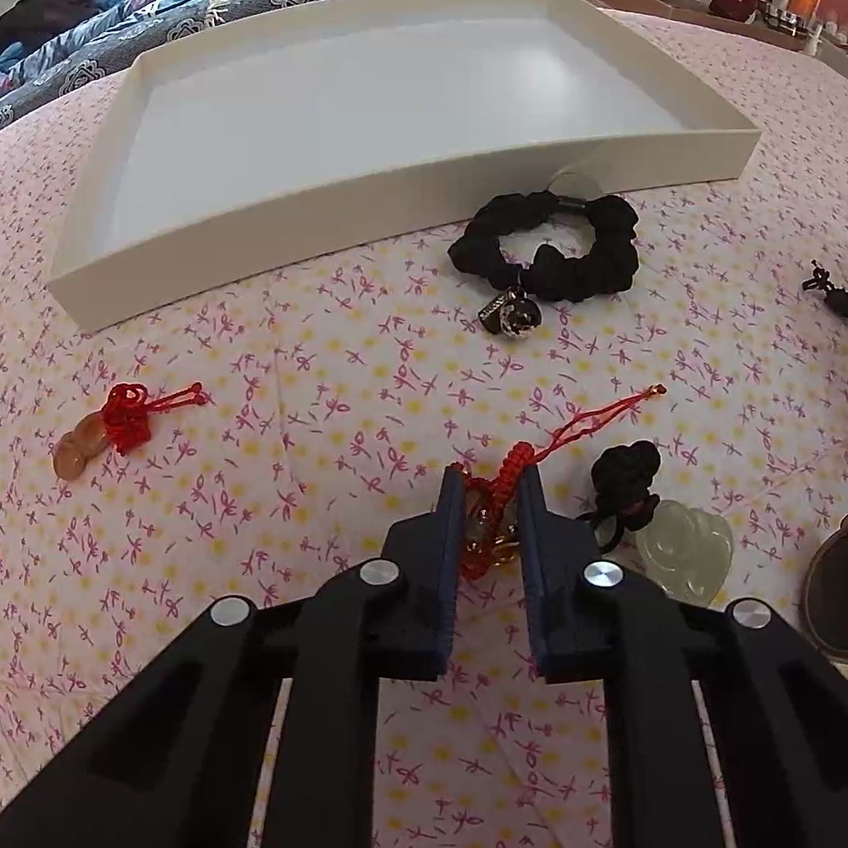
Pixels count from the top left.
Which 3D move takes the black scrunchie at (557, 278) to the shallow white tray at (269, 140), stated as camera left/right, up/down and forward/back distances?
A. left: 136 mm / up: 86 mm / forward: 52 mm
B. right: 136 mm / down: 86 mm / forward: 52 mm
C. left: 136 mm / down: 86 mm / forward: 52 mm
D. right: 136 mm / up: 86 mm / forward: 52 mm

A

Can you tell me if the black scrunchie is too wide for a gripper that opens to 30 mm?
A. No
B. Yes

B

